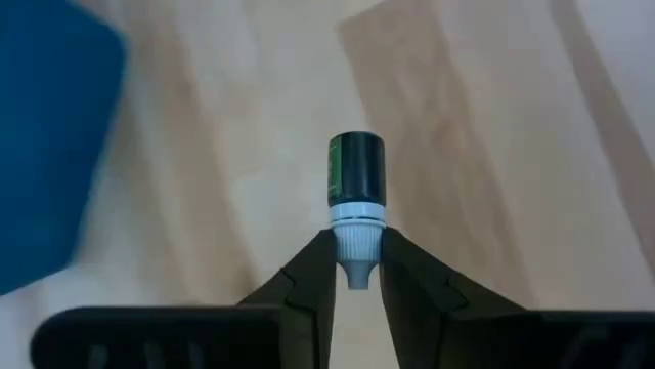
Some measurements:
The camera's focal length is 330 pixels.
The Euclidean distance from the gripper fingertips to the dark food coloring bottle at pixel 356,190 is 2 cm.
